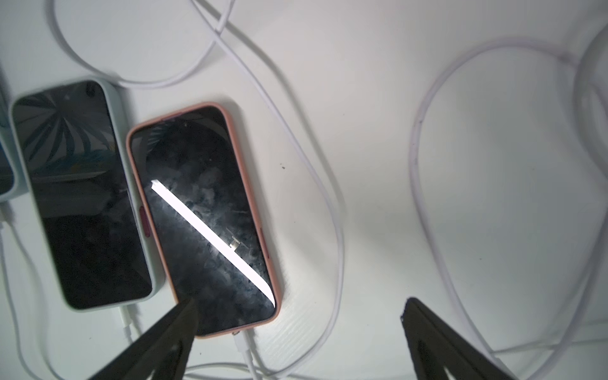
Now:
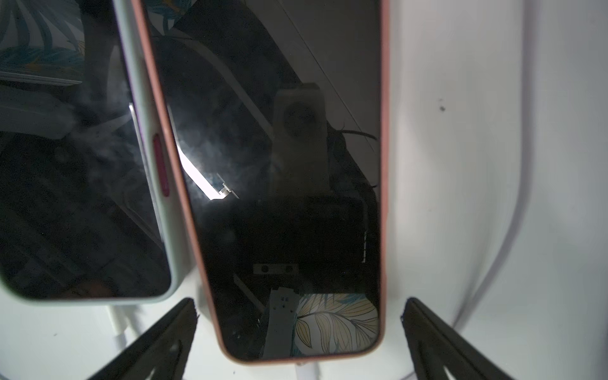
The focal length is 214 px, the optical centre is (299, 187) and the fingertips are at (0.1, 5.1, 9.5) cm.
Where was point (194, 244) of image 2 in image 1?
[164, 263]
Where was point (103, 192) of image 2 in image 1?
[116, 240]
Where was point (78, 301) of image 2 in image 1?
[103, 306]
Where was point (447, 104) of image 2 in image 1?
[285, 165]
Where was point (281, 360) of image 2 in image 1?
[222, 331]
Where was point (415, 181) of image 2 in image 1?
[281, 208]
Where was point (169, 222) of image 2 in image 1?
[149, 251]
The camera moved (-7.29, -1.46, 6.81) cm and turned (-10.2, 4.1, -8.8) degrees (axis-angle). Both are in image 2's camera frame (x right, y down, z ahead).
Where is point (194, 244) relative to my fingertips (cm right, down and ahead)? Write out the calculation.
Match in image 1: (164, 263)
Lens distortion: small
Without the rotation = (164, 263) rotated by (10.2, -4.1, 8.8) degrees = (140, 203)
Parallax in x = 140 - 194 = -54 px
Pixels from centre = 140 - 299 = -159 px
Depth = (focal length * move right - pixels from centre * move ahead) / parallax = (214 * (-7.29) - (-159) * 6.81) / (-54) = (-1560.06 - (-1082.79)) / (-54) = -477.27 / (-54) = 8.8 cm
Right of the camera: about -4.4 cm
Down from the camera: about 2.2 cm
From the fingertips = (right, down, depth) - fingertips = (-4.4, 2.2, 8.8) - (0.1, 5.1, 9.5) = (-4.5, -2.9, -0.7) cm
Between the fingers? no
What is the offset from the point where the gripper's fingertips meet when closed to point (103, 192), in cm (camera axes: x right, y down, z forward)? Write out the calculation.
Match in image 1: (116, 240)
Lens distortion: small, but non-square pixels can throw off triangulation
Depth: about 7.6 cm
Right of the camera = (x - centre x) * depth / focal length = (103 - 299) * 7.6 / 214 = -7.0 cm
Down from the camera = (y - centre y) * depth / focal length = (192 - 187) * 7.6 / 214 = 0.2 cm
From the fingertips = (right, down, depth) - fingertips = (-7.0, 0.2, 7.6) - (0.1, 5.1, 9.5) = (-7.1, -4.9, -1.9) cm
Between the fingers? no
